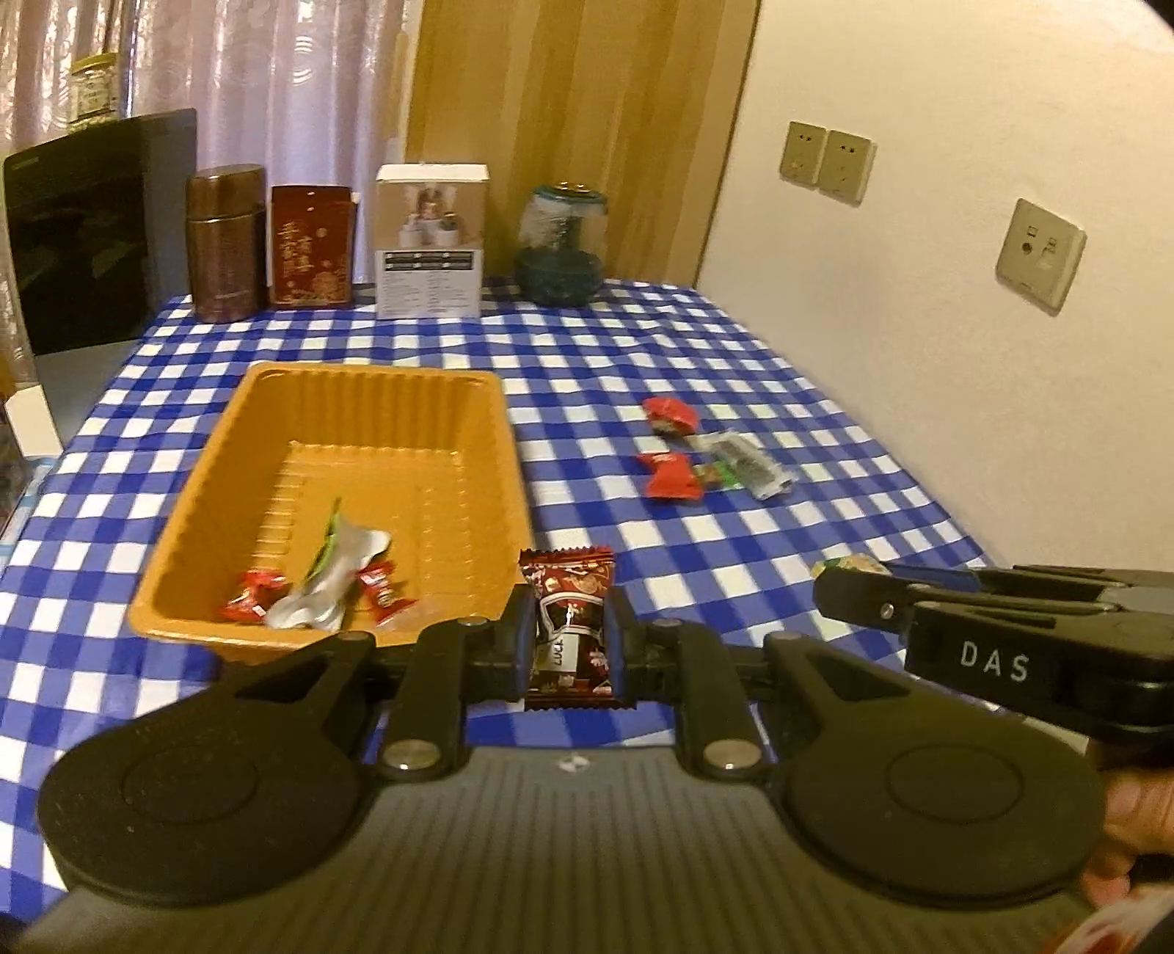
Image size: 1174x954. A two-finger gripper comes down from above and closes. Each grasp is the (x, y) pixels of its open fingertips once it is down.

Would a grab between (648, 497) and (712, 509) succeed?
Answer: No

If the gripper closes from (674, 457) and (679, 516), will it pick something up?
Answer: Yes

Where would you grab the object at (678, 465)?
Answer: [[630, 475], [717, 504]]

